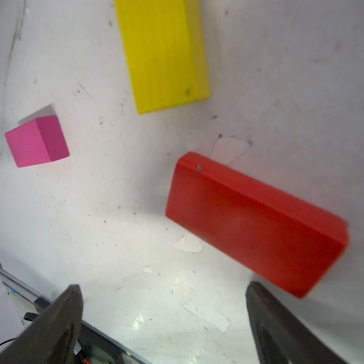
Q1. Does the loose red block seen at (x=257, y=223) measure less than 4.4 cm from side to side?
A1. Yes

